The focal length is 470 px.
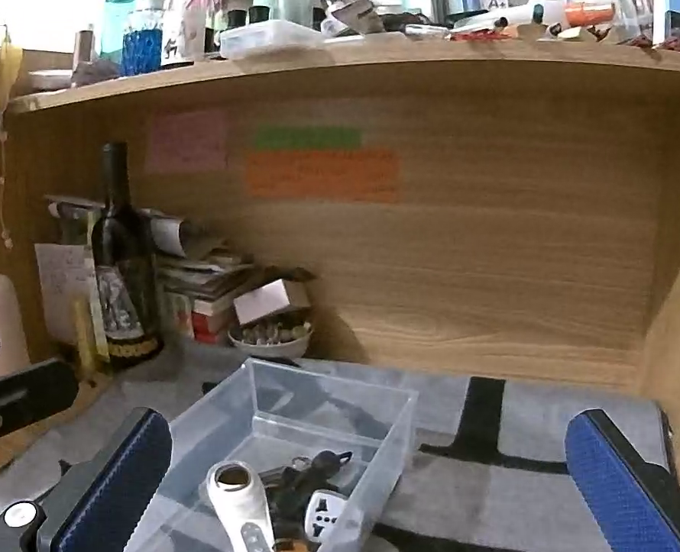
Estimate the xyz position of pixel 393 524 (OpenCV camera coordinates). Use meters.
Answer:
(0.038, 0.187, 0.319)

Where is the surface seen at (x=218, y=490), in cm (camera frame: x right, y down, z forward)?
(-8.9, 15.4, 30.9)

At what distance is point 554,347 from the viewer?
0.53m

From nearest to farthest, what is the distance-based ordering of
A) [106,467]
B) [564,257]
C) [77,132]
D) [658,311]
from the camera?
[106,467], [658,311], [564,257], [77,132]

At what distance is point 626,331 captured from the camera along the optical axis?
49.1cm

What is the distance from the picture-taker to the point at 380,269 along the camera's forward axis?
0.58 meters

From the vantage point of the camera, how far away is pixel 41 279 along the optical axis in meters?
0.56

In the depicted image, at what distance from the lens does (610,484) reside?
0.08 meters

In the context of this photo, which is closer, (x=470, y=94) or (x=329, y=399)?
(x=329, y=399)

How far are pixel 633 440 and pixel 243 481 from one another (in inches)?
13.73

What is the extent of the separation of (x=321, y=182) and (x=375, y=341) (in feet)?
0.70

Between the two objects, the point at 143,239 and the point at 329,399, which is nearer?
the point at 329,399

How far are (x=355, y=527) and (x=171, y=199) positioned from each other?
53.7 cm

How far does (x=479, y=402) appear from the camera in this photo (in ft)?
1.55

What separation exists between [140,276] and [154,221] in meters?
0.07

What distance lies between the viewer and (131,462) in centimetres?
8.7

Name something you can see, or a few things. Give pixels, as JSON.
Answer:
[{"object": "clear plastic box", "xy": [380, 503]}, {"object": "white plug adapter", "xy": [326, 514]}]

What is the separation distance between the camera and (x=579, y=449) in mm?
98
